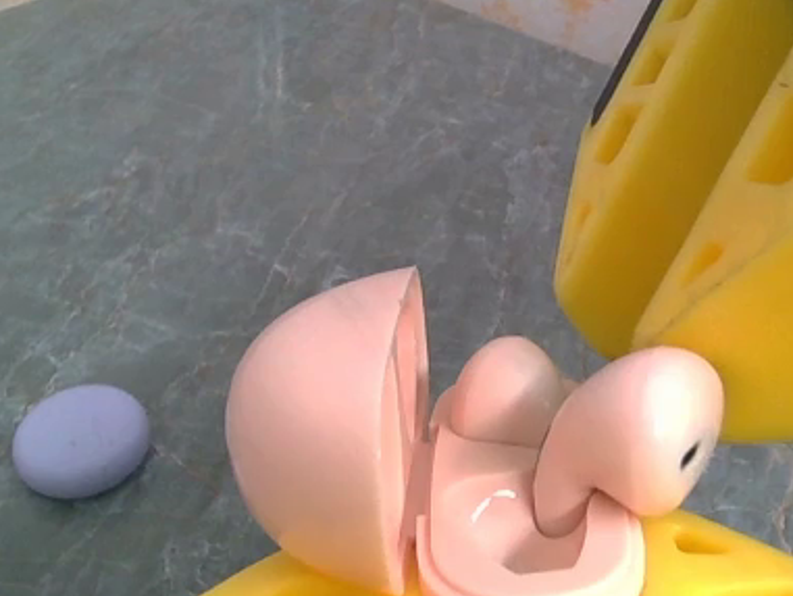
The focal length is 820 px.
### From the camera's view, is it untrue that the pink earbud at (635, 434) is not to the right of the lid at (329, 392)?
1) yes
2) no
1

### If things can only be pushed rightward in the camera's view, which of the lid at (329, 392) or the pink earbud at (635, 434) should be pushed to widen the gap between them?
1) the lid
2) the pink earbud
2

